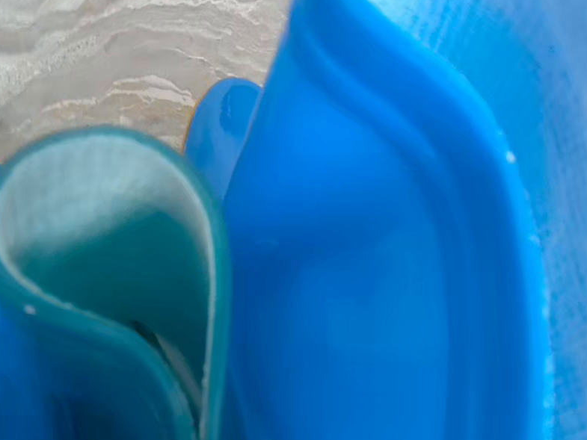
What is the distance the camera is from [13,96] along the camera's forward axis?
0.335 metres

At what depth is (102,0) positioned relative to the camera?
37.1cm

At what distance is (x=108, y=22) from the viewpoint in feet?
1.206

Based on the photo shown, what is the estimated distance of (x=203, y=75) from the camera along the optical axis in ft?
1.237

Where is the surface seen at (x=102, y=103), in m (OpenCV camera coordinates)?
(-0.141, -0.079, 0.351)

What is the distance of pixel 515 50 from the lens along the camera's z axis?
3.75 inches

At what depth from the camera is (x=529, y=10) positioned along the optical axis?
9.5 cm

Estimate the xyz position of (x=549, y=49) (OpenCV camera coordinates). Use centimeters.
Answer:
(4.1, -2.6, 9.5)

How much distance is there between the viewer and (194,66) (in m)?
0.377

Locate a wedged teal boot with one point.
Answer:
(109, 230)

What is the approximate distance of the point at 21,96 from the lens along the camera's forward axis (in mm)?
336
